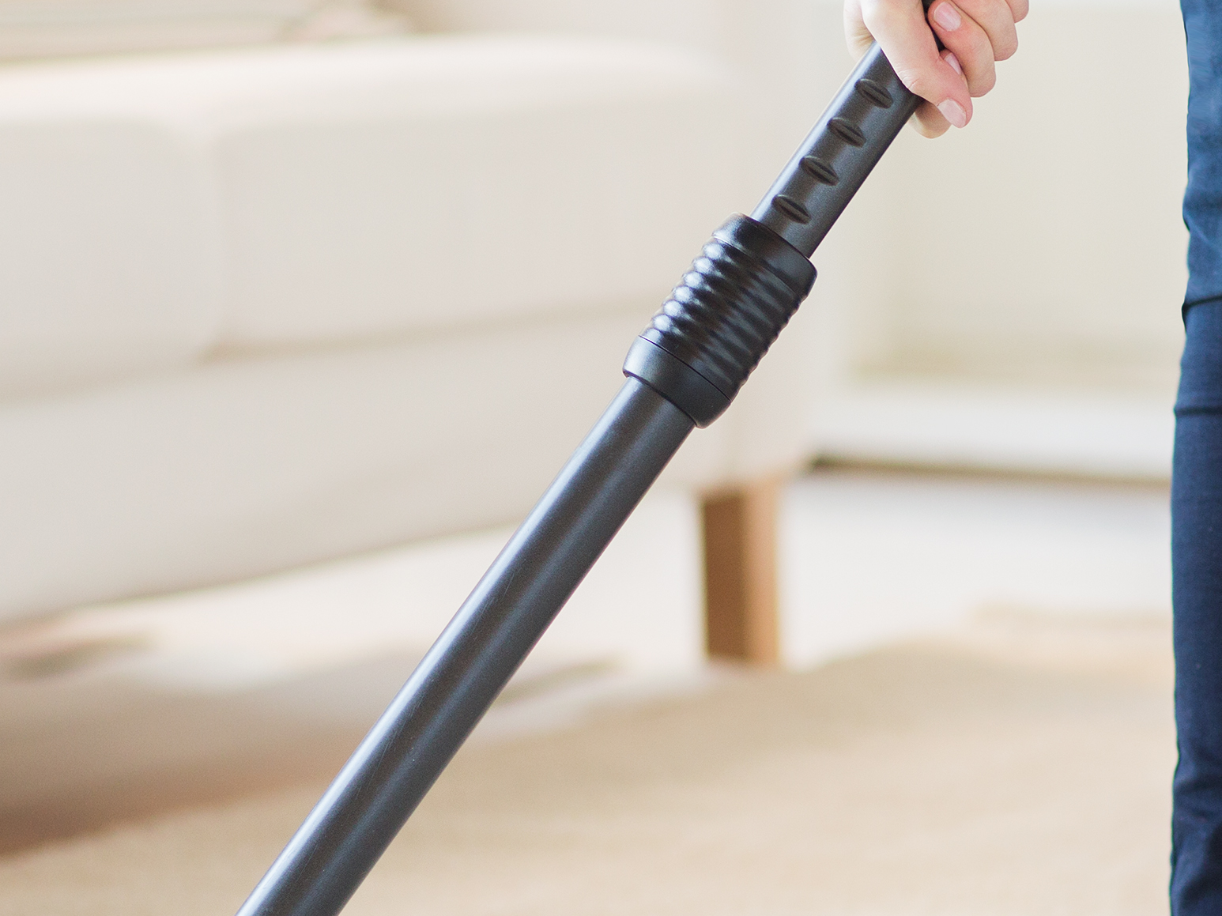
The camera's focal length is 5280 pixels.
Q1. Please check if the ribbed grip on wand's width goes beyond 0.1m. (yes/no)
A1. no

